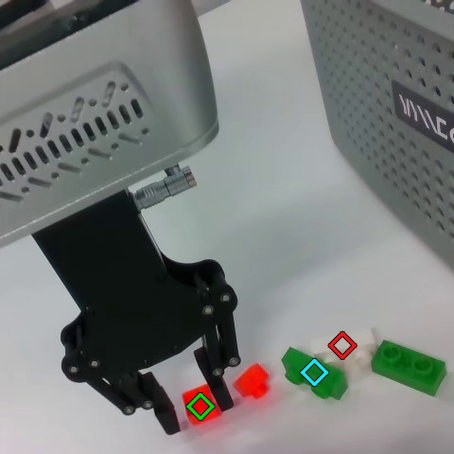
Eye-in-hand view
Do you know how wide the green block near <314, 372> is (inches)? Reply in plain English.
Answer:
A grasp on the green block near <314, 372> requires a jaw opening of about 0.6 inches.
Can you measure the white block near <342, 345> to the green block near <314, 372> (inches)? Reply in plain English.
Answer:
The white block near <342, 345> and the green block near <314, 372> are 0.8 inches apart.
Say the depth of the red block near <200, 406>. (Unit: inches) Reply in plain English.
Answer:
The depth at the red block near <200, 406> is 12.0 inches.
